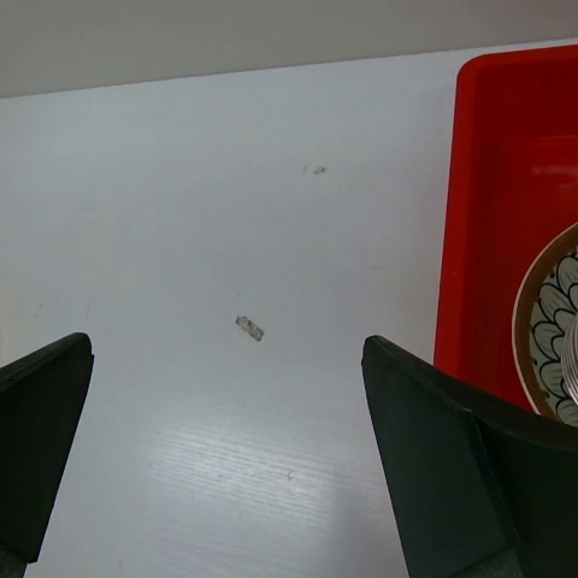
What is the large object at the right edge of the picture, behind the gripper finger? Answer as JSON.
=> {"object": "red tray"}
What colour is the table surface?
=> White
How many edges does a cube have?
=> 12 edges
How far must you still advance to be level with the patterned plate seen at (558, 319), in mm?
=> roughly 96 mm
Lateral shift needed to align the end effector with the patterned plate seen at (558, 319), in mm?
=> right by 206 mm
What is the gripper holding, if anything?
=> The gripper isn't holding anything.
